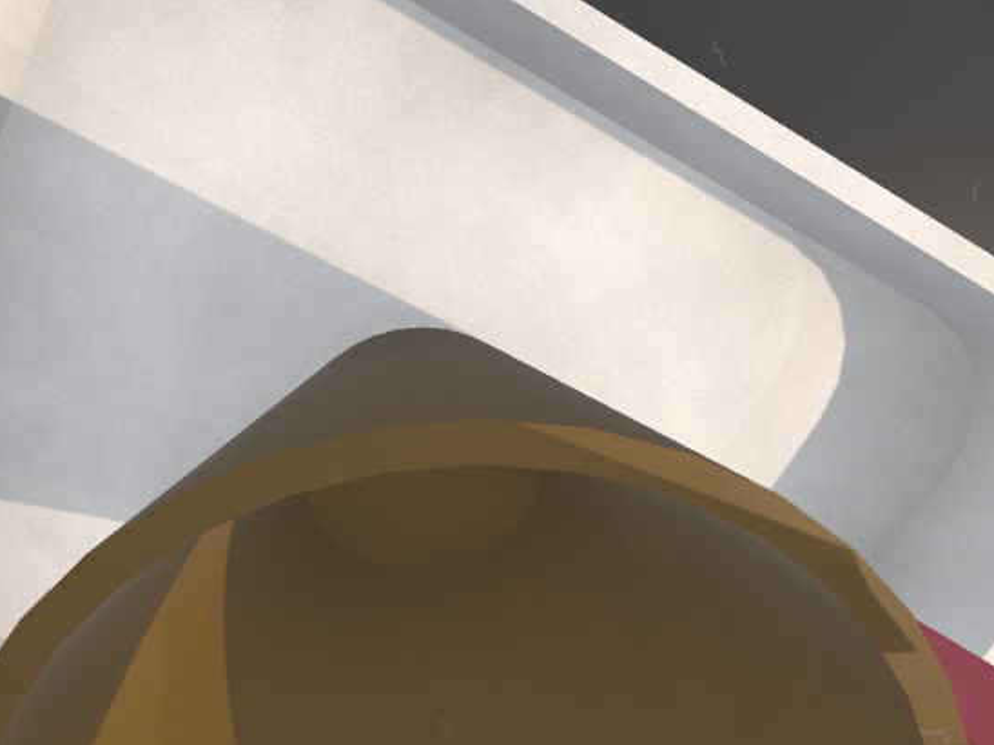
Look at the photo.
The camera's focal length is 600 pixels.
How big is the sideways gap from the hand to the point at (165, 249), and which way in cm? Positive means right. -5.7
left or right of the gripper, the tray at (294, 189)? left
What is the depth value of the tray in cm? 11.1
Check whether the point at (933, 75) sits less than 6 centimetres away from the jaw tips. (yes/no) no
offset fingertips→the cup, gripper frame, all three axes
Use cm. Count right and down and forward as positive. [-0.2, 1.3, -1.1]
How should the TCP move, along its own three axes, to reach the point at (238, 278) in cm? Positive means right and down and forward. [-4.4, -5.0, 0.8]
